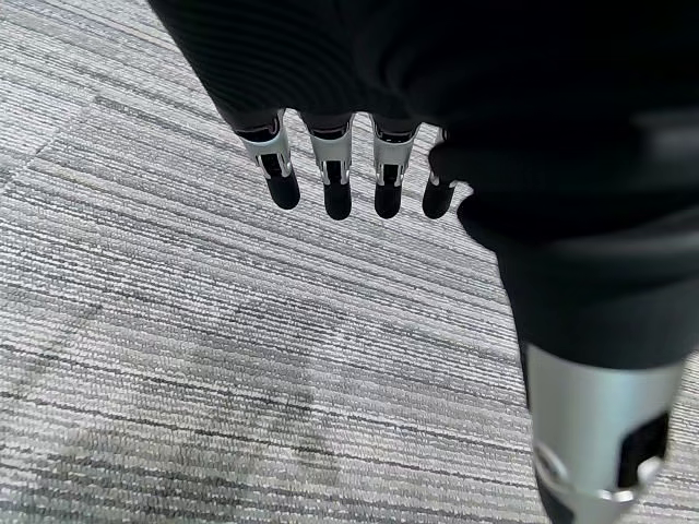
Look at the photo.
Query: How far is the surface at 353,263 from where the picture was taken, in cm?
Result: 33.7cm
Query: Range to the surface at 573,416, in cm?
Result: 6.6cm
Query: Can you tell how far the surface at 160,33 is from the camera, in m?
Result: 0.405m
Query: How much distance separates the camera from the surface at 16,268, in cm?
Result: 22.6cm
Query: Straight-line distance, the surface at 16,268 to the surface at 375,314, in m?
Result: 0.261m
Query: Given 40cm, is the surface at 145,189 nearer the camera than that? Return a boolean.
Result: True
